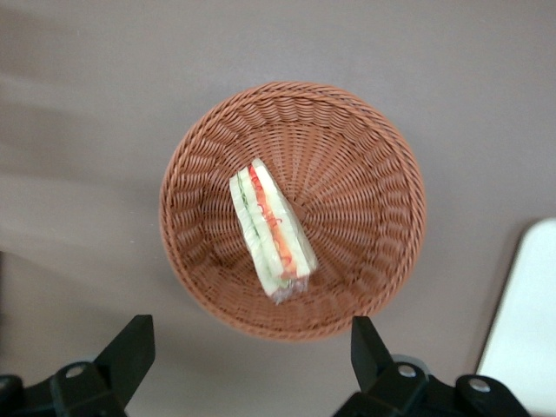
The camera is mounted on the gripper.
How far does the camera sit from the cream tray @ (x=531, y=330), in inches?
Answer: It's about 17.7 inches away.
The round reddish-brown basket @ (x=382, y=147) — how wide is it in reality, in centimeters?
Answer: 29.0 centimeters wide.
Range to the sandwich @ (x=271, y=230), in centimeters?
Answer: 33.2 centimeters or so.
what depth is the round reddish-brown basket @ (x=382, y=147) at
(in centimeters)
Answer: 36.2 centimeters.
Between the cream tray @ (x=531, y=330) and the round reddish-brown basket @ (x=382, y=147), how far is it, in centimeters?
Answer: It's about 33.4 centimeters.
